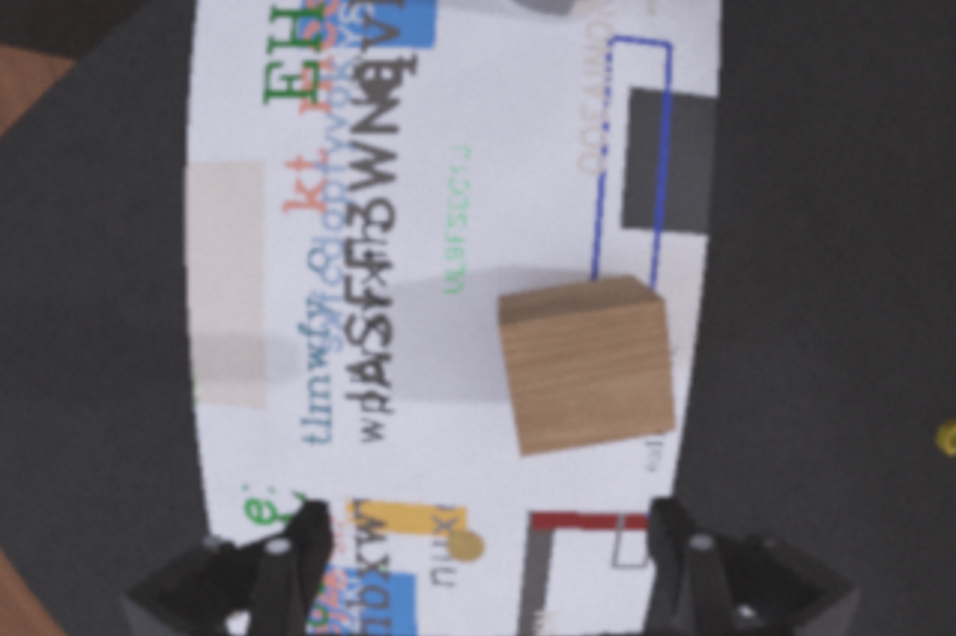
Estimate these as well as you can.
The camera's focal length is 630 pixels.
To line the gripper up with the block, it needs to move 3 centimeters to the right.
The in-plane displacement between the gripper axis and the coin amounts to 1 centimeter to the left and 9 centimeters down.
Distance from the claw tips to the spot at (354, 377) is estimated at 14 centimeters.
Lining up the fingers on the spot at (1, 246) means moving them 26 centimeters to the left and 6 centimeters up.
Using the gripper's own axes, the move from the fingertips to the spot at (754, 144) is 12 centimeters to the right, 9 centimeters up and 13 centimeters forward.
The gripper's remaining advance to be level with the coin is 12 centimeters.
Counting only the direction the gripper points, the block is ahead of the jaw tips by 7 centimeters.
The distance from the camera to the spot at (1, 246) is 26 centimeters.
